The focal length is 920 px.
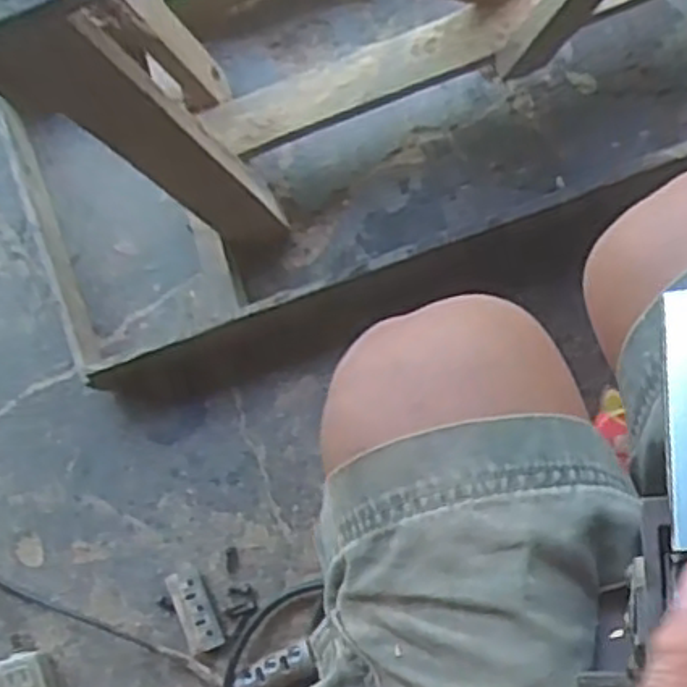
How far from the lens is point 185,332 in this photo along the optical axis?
87.9 centimetres

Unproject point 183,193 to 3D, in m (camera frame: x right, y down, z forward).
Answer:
(-0.117, -0.108, 0.753)

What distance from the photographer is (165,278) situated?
952 millimetres

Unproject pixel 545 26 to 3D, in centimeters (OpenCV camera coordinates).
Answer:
(16.5, -24.7, 77.7)

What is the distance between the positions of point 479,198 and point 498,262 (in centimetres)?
8.1

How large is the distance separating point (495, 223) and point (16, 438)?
517 mm

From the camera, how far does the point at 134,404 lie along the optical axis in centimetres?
91.7

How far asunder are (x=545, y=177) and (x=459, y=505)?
58.0 centimetres

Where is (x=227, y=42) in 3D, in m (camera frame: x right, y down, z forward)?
(-0.105, -0.280, 0.977)

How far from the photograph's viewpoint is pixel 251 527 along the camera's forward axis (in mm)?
875

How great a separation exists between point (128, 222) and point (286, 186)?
0.170 m

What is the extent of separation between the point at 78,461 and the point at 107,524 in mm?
69

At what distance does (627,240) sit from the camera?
0.410 meters

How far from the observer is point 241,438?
890 millimetres

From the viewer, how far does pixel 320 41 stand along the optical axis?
951 millimetres

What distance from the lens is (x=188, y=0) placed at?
0.875 metres

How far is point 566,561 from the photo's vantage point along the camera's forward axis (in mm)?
337
